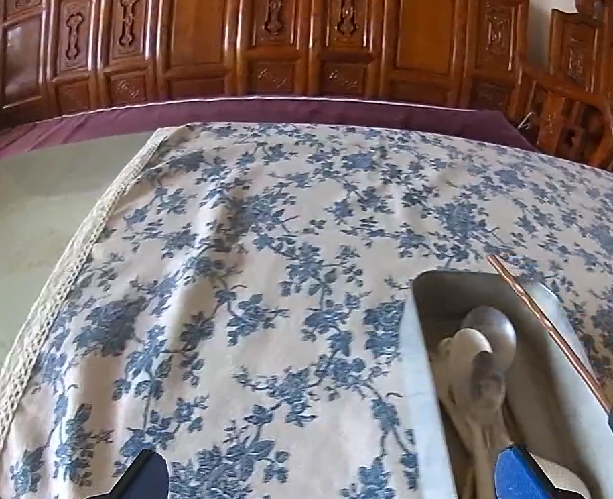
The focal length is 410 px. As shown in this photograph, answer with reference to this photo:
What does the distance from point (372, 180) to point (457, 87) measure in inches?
36.53

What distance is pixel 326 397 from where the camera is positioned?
0.861ft

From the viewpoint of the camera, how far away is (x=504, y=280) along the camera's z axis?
29.2cm

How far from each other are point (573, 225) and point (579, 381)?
1.088ft

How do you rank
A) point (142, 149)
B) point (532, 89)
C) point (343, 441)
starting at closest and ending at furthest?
point (343, 441) < point (142, 149) < point (532, 89)

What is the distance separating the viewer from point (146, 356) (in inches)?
11.20

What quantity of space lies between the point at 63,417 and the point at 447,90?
1.338m

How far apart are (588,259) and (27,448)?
0.584 meters

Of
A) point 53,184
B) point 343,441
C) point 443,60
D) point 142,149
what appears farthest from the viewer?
point 443,60

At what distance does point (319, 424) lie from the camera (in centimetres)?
24.6

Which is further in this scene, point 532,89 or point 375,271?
point 532,89

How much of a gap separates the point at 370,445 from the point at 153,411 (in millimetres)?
147

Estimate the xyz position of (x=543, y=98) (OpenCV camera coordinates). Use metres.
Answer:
(0.684, -0.490, 1.032)

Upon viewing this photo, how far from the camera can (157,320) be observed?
31.8cm

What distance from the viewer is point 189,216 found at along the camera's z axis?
44.4 centimetres

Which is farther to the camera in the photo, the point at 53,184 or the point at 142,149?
the point at 142,149

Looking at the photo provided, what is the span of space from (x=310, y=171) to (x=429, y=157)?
192 mm

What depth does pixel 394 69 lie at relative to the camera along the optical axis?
1215 mm

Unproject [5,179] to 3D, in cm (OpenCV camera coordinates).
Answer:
(-52.4, -15.4, 57.9)

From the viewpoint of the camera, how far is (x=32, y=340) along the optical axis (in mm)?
295

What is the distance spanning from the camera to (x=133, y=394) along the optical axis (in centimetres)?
25.8

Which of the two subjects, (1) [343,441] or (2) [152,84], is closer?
(1) [343,441]

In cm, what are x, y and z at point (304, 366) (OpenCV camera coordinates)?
(-0.2, 8.3, 28.4)
